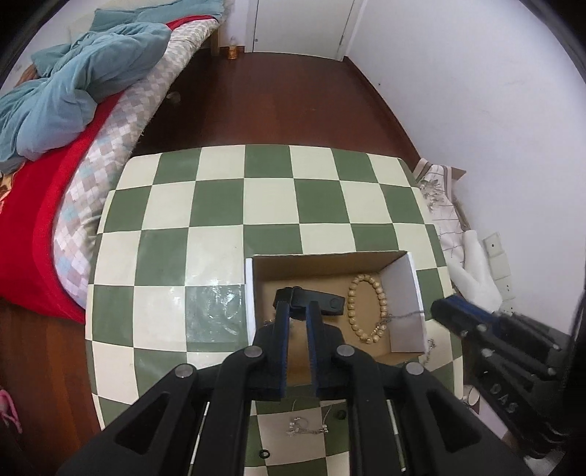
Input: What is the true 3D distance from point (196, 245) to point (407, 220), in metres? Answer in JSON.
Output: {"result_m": 0.330}
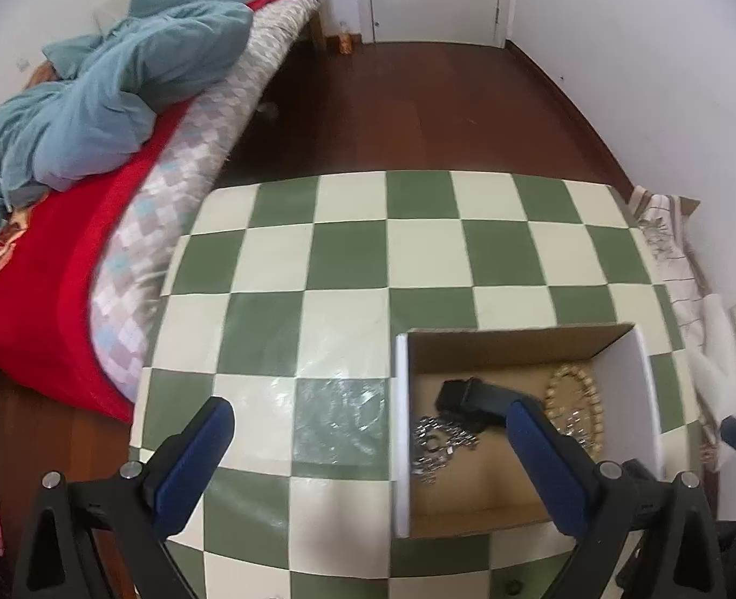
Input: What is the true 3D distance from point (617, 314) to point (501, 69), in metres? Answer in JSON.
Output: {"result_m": 1.837}
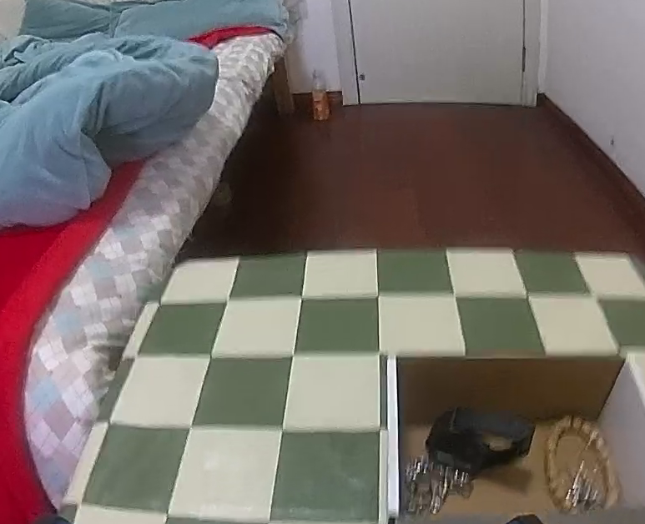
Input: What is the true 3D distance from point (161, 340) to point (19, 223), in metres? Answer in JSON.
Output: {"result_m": 0.295}
